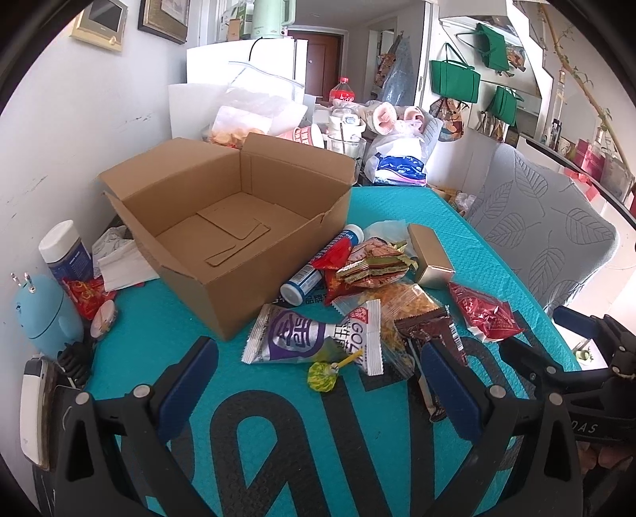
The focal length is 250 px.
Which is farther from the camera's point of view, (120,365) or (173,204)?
(173,204)

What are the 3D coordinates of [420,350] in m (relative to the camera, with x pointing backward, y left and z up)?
(-0.189, -0.089, -0.070)

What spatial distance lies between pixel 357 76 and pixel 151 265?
3.458 metres

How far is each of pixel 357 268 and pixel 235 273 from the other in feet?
0.387

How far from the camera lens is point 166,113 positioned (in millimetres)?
687

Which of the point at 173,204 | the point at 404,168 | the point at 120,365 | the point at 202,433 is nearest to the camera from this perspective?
the point at 202,433

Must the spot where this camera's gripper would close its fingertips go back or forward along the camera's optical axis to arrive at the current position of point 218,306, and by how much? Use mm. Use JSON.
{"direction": "forward", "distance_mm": 60}

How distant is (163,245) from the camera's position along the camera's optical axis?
12.43 inches

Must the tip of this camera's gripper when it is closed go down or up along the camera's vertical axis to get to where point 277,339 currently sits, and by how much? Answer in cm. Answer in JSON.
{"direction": "down", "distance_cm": 2.5}

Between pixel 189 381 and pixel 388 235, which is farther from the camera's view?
pixel 388 235

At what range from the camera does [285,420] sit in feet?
0.575

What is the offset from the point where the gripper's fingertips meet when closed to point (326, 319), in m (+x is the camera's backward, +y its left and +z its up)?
(-0.126, -0.011, -0.018)

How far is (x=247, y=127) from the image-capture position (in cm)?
50.0

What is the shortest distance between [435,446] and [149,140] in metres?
0.992

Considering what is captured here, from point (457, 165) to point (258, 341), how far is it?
2471mm

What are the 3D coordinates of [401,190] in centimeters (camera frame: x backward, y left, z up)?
(-49.6, -18.5, 17.3)

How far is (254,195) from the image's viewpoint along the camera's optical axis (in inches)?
17.09

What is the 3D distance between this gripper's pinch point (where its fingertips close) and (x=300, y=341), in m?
0.069

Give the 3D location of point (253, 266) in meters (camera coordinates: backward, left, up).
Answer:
(-0.201, 0.053, 0.002)

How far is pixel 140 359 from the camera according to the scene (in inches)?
7.69

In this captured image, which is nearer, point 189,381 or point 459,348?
point 189,381

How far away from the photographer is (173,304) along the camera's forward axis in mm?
252

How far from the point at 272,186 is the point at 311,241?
0.183 metres

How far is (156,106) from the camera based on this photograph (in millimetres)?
586

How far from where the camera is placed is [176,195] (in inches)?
12.88

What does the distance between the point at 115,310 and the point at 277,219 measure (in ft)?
0.905

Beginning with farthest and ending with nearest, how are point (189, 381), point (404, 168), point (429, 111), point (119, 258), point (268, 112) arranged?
1. point (429, 111)
2. point (404, 168)
3. point (268, 112)
4. point (119, 258)
5. point (189, 381)
